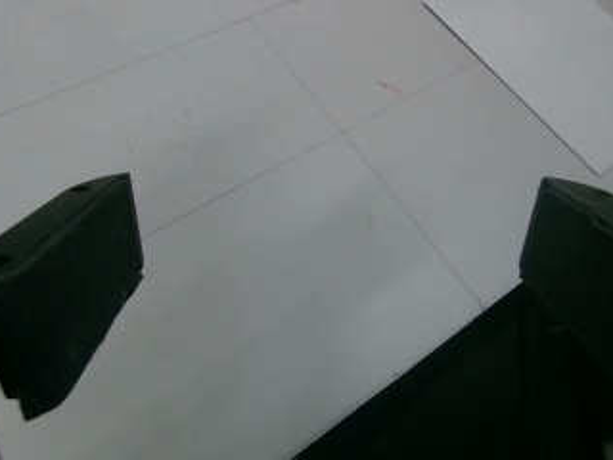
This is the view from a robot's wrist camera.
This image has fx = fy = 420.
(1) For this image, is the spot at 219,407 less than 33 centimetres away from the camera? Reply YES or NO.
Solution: YES.
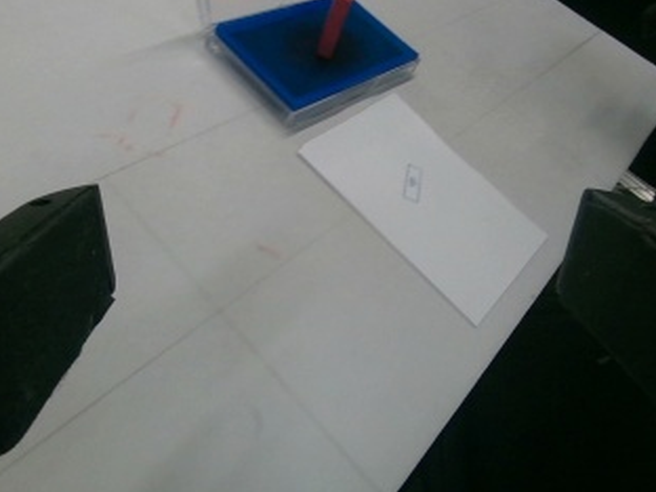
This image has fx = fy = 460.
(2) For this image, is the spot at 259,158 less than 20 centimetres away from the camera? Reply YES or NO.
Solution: NO.
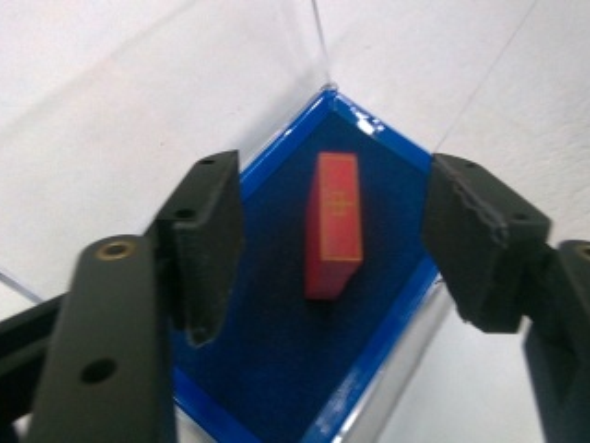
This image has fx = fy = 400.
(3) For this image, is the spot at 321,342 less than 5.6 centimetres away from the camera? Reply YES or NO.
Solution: NO.
